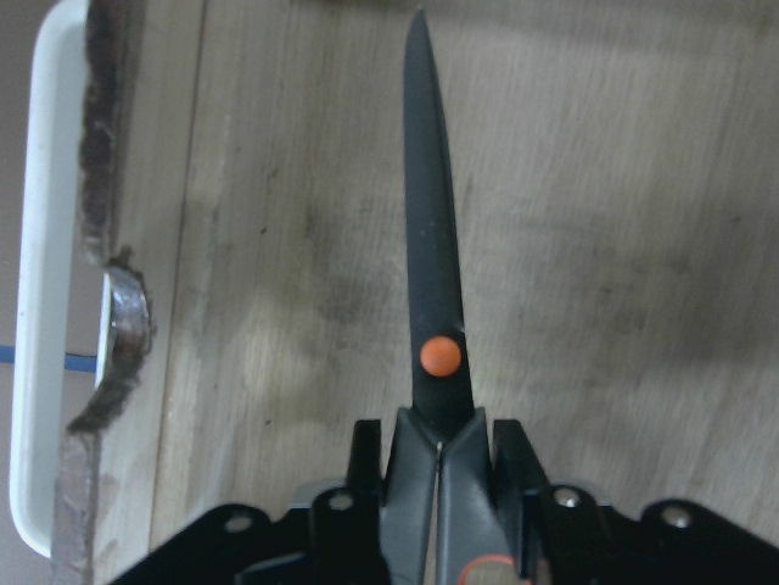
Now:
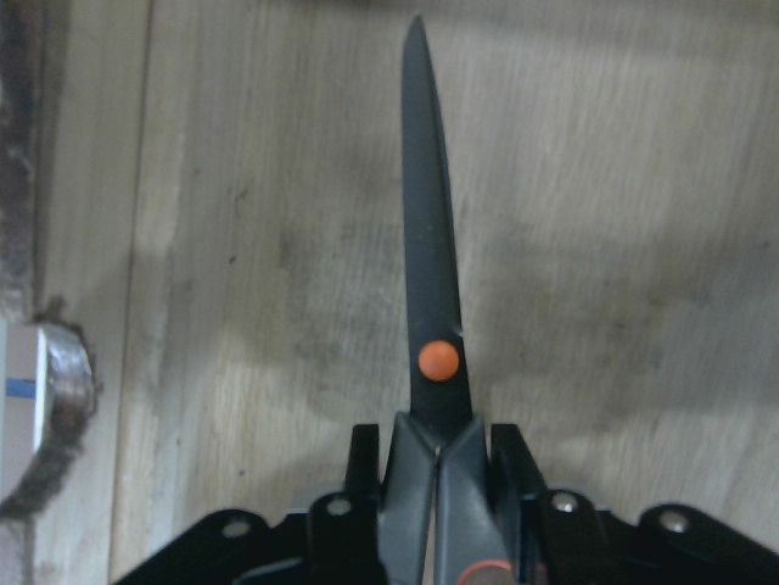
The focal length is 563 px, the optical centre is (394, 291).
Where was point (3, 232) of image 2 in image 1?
[87, 189]
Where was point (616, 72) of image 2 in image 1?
[603, 65]
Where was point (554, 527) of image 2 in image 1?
on the gripper
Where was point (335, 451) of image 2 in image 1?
[352, 403]
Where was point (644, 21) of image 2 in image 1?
[628, 20]
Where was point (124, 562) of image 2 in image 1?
[167, 488]
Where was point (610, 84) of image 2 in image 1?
[598, 76]
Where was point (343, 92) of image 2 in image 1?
[364, 82]
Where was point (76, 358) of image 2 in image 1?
[136, 303]
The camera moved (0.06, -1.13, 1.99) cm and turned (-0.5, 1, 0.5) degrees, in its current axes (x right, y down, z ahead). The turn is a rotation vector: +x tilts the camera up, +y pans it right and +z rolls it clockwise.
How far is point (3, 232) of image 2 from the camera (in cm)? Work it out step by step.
Same point in image 1: (87, 189)
Lens distortion: small
Without the rotation = (87, 189) rotated by (0.5, -1, -0.5) degrees = (73, 186)
Parallax in x = 73 - 3 = 70 px
Pixels from centre = 73 - 394 = -321 px
Depth = (focal length * move right - pixels from centre * move ahead) / parallax = (563 * 0.06 - (-321) * 1.99) / 70 = (33.78 - (-638.79)) / 70 = 672.57 / 70 = 9.6 cm
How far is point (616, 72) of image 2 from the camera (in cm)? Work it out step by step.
Same point in image 1: (603, 65)
Lens distortion: small
Without the rotation = (603, 65) rotated by (0.5, -1, -0.5) degrees = (591, 59)
Parallax in x = 591 - 616 = -25 px
Pixels from centre = 591 - 394 = 197 px
Depth = (focal length * move right - pixels from centre * move ahead) / parallax = (563 * 0.06 - 197 * 1.99) / (-25) = (33.78 - 392.03) / (-25) = -358.25 / (-25) = 14.3 cm
